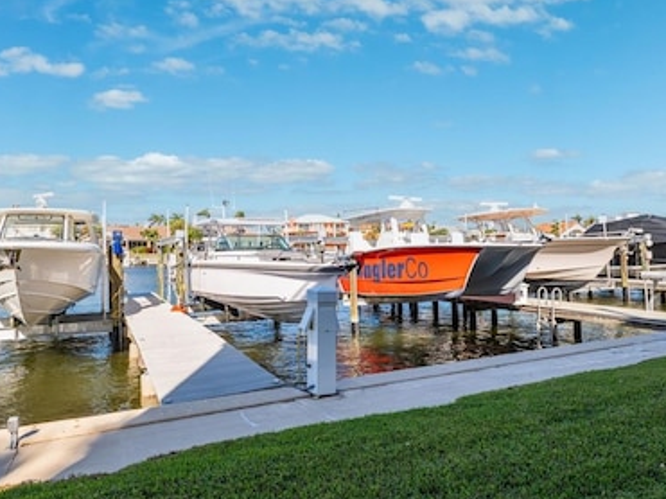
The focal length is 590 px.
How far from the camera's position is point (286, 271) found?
15859 mm

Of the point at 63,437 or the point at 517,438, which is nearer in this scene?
the point at 517,438

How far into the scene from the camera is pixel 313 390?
7550mm

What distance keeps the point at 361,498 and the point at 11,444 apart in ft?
12.3

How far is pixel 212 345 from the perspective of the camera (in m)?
11.5

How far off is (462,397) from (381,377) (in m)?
1.67

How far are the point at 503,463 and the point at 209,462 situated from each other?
219 centimetres

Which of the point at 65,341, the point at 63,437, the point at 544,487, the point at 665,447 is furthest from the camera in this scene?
the point at 65,341

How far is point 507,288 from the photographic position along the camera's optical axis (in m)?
18.1

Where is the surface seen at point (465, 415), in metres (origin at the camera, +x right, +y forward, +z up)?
(1.26, 5.78, -1.59)

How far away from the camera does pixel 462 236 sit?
18160 mm

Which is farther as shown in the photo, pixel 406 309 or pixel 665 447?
pixel 406 309

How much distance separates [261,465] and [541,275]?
62.3 feet

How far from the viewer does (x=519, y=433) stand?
16.4 feet

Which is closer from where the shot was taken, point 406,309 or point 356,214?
point 356,214

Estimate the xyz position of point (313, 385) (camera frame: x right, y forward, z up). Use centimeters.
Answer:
(-26, 758, -172)

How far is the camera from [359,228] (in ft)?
72.6

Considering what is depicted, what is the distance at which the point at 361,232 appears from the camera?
76.1 ft

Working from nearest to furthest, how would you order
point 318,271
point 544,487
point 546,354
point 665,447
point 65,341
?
point 544,487, point 665,447, point 546,354, point 318,271, point 65,341

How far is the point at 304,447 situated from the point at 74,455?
222 centimetres

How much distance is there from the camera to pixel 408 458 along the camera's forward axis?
4.48 m

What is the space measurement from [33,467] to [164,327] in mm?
9317

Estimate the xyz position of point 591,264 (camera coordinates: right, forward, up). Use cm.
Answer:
(921, 2160, -54)
